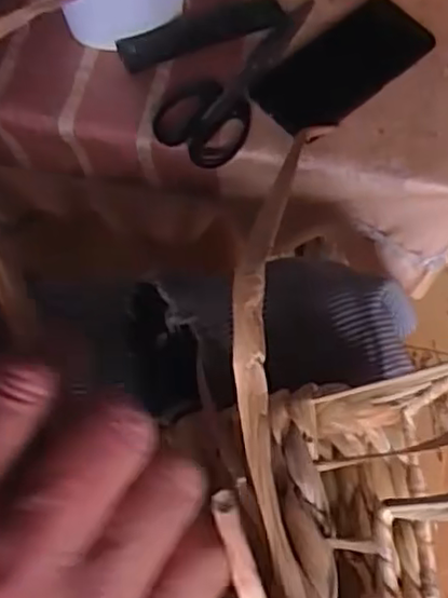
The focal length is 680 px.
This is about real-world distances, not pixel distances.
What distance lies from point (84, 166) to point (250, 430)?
39.0cm

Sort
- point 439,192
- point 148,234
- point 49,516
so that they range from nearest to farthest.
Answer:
point 49,516
point 439,192
point 148,234

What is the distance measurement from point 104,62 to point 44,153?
100mm

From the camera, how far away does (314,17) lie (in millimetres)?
608

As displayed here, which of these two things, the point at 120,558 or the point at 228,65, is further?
the point at 228,65

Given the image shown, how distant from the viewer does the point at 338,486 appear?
0.452 metres

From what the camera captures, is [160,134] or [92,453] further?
[160,134]

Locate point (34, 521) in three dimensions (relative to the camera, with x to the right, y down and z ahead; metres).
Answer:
(-0.045, 0.053, 0.170)

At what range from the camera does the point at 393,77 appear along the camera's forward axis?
1.911 ft

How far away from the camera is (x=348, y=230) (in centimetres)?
64.4

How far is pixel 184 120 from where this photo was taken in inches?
22.24

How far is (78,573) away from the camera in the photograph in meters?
0.175

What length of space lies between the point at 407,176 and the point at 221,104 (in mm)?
166

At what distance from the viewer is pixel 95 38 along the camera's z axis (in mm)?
598

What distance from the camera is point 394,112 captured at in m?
0.569

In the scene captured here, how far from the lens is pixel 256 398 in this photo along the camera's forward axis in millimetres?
332

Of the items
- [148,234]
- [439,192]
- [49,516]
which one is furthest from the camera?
[148,234]

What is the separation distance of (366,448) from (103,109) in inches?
13.83

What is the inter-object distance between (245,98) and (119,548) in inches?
18.13

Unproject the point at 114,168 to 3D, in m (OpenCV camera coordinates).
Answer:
(-0.099, -0.120, 0.632)

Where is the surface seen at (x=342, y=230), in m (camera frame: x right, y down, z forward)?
(0.114, -0.066, 0.646)

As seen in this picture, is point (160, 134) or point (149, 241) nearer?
point (160, 134)
